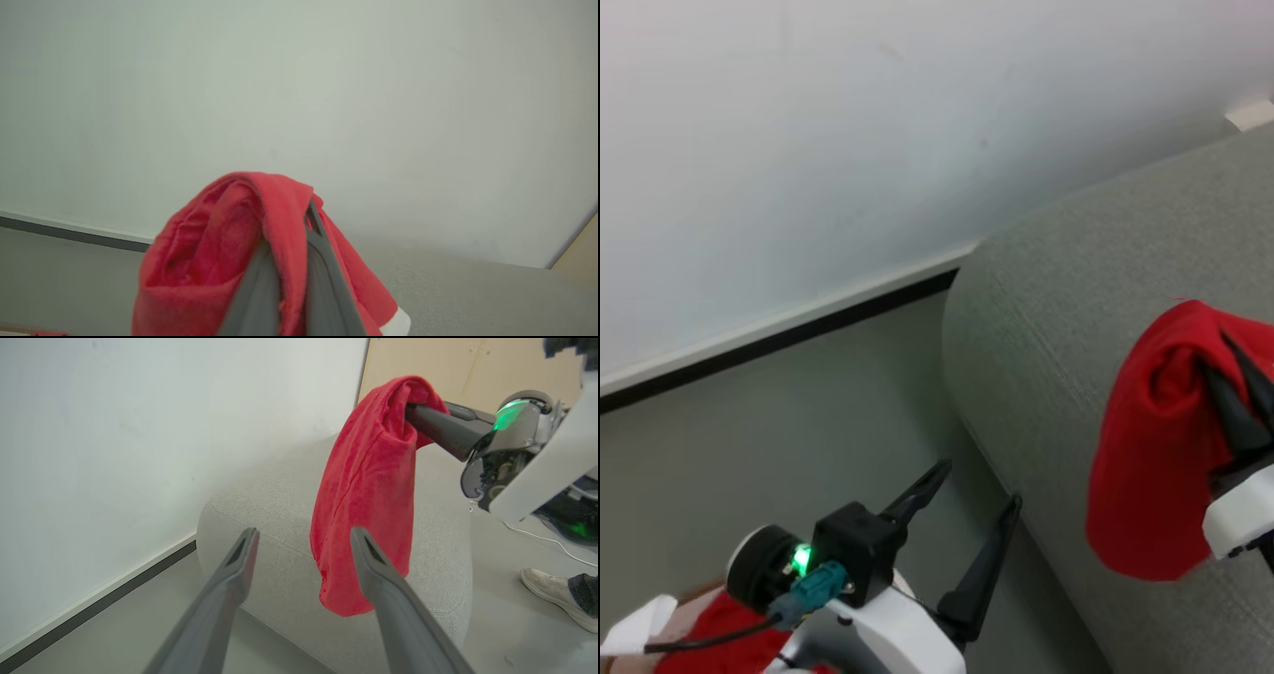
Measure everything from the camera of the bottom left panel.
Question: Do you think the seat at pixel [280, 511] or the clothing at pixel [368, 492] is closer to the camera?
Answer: The clothing.

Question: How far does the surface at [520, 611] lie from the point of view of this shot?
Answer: 71 cm.

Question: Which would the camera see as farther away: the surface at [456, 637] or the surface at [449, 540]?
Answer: The surface at [449, 540].

